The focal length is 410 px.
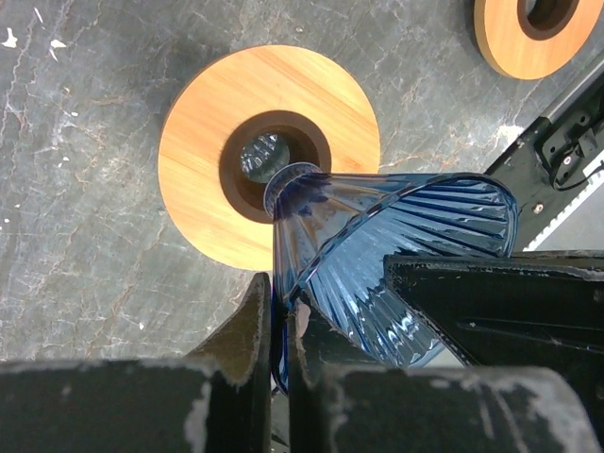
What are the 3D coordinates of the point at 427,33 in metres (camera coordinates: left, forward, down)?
(-0.099, 0.326, -0.153)

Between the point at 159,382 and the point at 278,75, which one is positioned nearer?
the point at 159,382

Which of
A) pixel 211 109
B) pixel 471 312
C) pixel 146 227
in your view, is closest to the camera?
pixel 471 312

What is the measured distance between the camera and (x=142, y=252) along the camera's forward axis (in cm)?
31.7

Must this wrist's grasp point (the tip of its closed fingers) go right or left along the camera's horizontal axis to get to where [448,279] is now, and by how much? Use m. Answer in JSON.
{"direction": "right", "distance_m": 0.063}

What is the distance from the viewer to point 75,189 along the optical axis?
28.1cm

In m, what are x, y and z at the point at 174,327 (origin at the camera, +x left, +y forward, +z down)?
(0.113, 0.355, 0.089)

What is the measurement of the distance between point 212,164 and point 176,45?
119 mm

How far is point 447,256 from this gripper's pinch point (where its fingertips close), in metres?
0.071

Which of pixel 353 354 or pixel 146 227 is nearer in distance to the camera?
pixel 353 354

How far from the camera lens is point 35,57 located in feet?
0.797

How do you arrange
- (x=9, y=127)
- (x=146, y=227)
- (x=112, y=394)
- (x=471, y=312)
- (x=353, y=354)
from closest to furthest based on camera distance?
(x=112, y=394), (x=353, y=354), (x=471, y=312), (x=9, y=127), (x=146, y=227)

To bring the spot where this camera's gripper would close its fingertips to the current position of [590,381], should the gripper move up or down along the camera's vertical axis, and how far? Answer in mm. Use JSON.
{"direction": "down", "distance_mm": 28}

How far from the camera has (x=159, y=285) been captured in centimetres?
33.4

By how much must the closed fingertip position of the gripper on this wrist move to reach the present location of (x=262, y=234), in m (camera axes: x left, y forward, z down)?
(0.014, 0.076, -0.015)

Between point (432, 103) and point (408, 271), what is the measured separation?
235mm

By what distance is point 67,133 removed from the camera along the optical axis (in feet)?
0.872

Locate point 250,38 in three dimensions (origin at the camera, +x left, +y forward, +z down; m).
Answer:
(0.036, 0.282, -0.131)

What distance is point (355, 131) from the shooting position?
22.0 centimetres

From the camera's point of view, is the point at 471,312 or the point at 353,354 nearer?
the point at 353,354

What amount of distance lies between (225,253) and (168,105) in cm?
12.6

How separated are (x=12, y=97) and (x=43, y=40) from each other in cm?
4.1

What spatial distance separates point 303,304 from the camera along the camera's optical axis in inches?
4.20

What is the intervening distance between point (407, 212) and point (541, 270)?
0.051 meters

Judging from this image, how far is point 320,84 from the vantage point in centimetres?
20.3

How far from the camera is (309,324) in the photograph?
0.094 meters

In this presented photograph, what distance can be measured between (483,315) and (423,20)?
259 mm
